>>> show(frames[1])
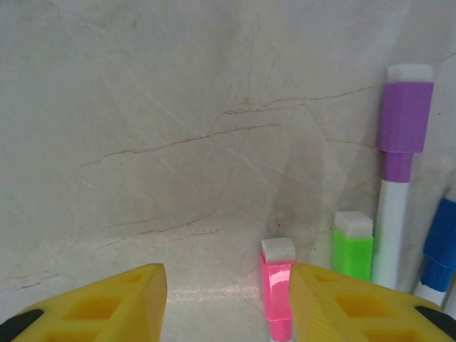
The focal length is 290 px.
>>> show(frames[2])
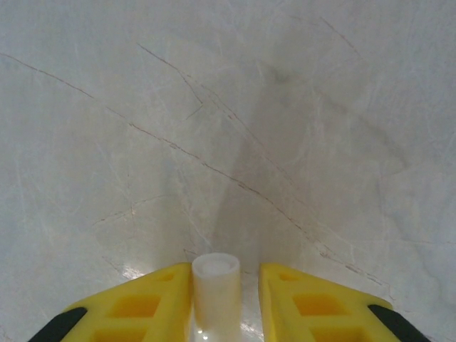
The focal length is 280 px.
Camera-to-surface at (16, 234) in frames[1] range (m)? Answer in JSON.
{"result_m": 0.108}

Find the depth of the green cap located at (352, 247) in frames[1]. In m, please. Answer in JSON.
{"result_m": 0.103}

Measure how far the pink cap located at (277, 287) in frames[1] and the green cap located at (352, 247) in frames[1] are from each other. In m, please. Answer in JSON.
{"result_m": 0.031}

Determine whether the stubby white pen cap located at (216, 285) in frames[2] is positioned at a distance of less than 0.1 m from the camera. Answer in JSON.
{"result": true}

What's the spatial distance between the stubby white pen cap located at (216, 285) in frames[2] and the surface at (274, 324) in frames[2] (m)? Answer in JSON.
{"result_m": 0.018}

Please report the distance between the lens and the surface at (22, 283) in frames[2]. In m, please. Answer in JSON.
{"result_m": 0.102}

